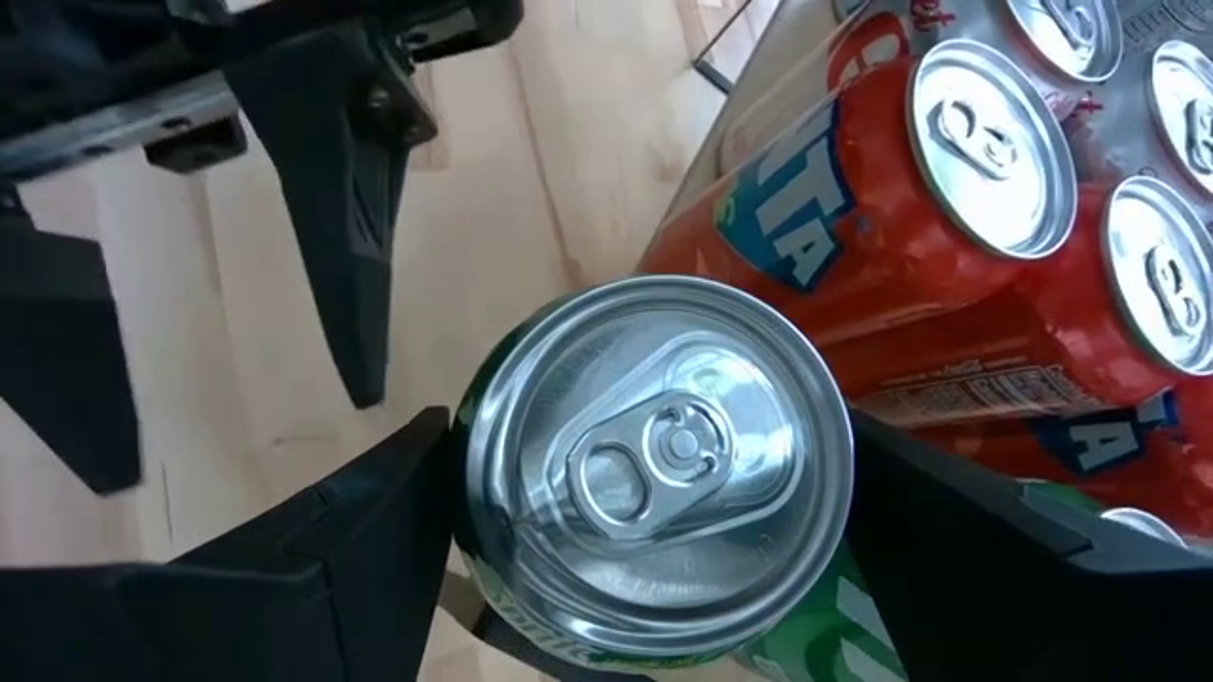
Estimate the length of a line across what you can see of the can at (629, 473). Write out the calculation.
Actual span ≈ 5.6 cm
Endpoints: (467, 476), (852, 469)
Span in pixels = √((852 − 467)² + (476 − 469)²) = 385 px
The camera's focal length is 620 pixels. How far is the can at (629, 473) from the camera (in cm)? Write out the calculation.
Depth = focal length × actual span / span in pixels = 620 × 5.6 / 385 = 9.0 cm
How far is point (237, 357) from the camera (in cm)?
30.6
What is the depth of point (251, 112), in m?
0.13
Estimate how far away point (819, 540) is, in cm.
8.9
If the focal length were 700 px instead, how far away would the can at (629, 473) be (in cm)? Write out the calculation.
Depth = focal length × actual span / span in pixels = 700 × 5.6 / 385 = 10.2 cm
